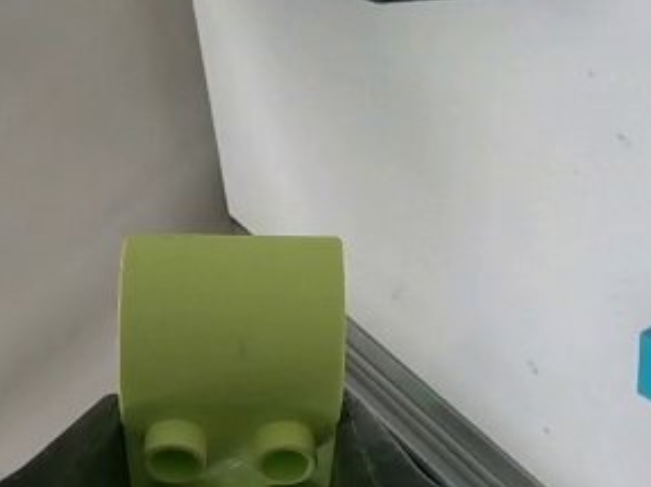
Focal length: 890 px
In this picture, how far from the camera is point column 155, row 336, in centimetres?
12.0
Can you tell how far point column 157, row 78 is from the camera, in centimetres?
79.0
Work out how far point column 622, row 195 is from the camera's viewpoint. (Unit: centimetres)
39.6
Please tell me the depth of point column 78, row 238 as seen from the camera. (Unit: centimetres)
81.4
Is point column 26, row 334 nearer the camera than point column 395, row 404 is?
no
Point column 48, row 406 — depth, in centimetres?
87.7
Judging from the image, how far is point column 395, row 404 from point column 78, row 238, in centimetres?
34.0
